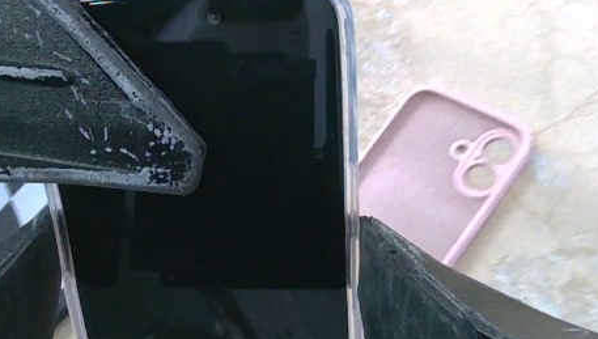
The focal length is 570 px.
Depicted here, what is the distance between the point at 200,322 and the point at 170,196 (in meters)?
0.034

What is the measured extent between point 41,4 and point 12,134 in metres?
0.029

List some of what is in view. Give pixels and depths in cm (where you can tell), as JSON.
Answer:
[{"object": "clear phone case", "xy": [351, 102]}, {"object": "dark-screened phone", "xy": [213, 233], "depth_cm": 13.2}]

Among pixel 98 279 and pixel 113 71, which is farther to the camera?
pixel 98 279

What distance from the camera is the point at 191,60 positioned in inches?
4.72

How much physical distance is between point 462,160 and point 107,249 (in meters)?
0.238

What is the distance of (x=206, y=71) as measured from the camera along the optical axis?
0.121 meters

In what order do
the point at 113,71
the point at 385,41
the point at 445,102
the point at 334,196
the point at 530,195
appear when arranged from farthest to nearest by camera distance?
the point at 385,41 → the point at 445,102 → the point at 530,195 → the point at 334,196 → the point at 113,71

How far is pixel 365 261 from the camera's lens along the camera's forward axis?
0.138 m

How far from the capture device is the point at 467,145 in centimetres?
33.0

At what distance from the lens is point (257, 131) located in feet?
0.414

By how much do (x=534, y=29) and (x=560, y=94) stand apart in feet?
0.145

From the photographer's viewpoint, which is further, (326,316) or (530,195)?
(530,195)

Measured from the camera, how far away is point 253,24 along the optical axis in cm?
11.8

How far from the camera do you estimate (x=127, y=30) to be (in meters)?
0.118

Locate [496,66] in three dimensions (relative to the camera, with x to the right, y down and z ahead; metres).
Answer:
(0.111, -0.059, 0.343)

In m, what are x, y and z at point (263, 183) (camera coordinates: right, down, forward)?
(-0.009, 0.003, 0.130)

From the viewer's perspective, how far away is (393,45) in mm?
376
